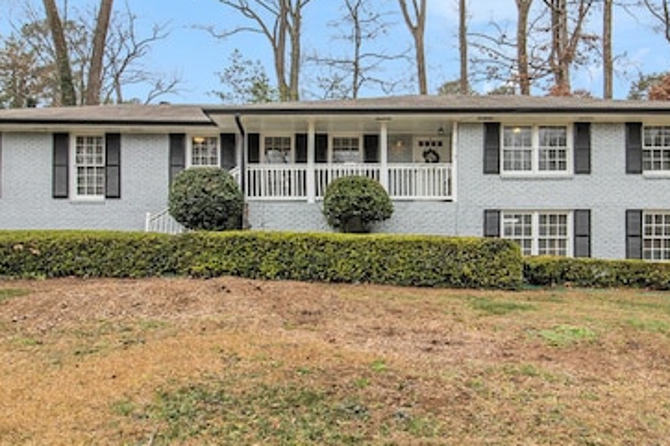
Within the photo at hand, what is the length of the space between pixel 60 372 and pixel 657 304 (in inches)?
347

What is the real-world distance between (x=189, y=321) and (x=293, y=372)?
209cm

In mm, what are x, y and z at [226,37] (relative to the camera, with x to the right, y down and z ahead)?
(-5146, -8907, 26426)

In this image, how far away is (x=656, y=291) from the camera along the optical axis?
1096 centimetres

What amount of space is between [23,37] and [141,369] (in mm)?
27322

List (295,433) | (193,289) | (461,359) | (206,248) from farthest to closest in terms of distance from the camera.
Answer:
(206,248) → (193,289) → (461,359) → (295,433)

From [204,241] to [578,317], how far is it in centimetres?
628

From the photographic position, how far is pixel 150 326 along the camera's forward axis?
5.93 meters

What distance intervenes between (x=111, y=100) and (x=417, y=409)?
30.0 meters

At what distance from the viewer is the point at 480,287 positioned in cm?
1000

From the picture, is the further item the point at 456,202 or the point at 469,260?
the point at 456,202

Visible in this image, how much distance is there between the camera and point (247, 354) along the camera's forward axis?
4.93 m

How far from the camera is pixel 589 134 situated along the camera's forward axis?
40.7 ft

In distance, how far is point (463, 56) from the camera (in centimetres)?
2327

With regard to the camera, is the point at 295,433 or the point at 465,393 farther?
the point at 465,393

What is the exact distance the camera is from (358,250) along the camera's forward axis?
10.1 meters

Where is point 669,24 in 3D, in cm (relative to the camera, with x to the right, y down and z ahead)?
(1403, -831, 2190)

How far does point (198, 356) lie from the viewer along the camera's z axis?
15.9 feet

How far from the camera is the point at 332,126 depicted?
44.9 feet

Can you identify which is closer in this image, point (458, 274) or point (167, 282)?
point (167, 282)

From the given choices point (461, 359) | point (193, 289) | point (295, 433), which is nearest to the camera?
point (295, 433)

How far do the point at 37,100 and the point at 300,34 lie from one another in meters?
13.0

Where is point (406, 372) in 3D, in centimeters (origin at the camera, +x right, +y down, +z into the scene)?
(59, 122, 450)
